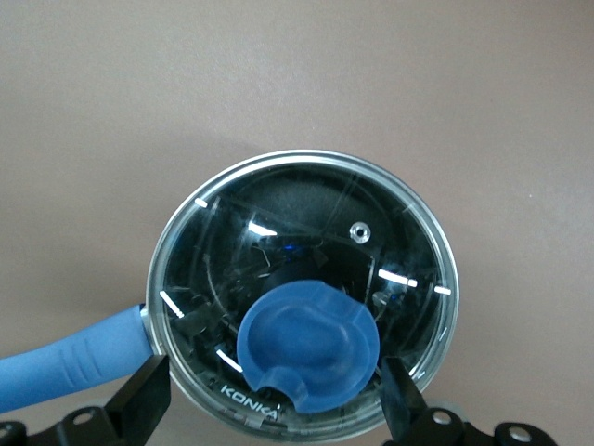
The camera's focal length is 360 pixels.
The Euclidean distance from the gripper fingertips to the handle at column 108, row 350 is 0.11 metres.
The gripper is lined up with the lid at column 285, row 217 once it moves 0.00 metres right and 0.06 metres up.
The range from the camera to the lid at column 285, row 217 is 0.20 metres.
